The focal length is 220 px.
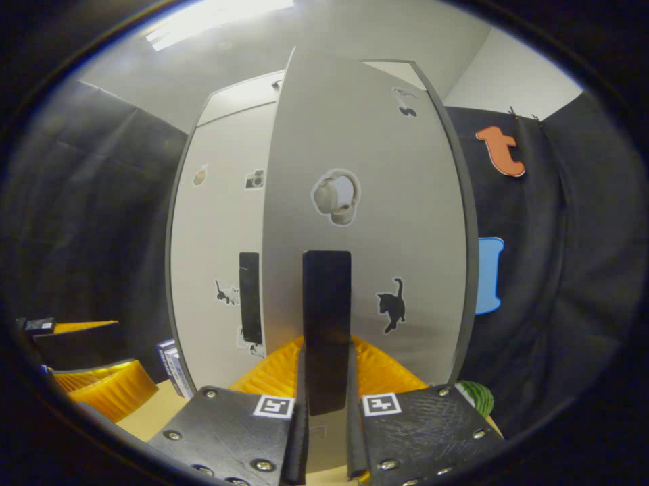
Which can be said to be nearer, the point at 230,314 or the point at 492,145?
the point at 230,314

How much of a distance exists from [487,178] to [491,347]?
2.033 ft

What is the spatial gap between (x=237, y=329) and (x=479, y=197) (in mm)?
704

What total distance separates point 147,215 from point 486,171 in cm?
120.3

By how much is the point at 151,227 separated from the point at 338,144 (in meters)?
0.818

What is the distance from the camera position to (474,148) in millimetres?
520

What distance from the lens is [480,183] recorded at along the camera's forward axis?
51.6cm

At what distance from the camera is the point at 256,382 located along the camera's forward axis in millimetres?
74

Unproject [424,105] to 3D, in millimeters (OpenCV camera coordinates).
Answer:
(115, -182, 181)

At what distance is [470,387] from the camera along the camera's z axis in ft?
1.346

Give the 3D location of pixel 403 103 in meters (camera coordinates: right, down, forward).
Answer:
(0.085, -0.172, 0.175)

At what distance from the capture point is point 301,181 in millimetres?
146

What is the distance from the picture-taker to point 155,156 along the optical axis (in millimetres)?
629

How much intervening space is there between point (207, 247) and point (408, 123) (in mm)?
292

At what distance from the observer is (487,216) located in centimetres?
50.7

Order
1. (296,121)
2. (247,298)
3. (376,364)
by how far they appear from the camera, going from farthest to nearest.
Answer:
1. (247,298)
2. (296,121)
3. (376,364)

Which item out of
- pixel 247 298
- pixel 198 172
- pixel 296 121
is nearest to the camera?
pixel 296 121

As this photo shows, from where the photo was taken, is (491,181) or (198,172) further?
(491,181)

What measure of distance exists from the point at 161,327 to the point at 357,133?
935 mm

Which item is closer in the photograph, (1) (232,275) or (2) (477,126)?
(1) (232,275)

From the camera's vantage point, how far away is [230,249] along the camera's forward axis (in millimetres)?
249

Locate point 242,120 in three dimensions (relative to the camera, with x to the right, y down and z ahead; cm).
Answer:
(-14.8, -25.1, 30.8)

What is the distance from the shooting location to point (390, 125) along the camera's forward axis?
16.7cm
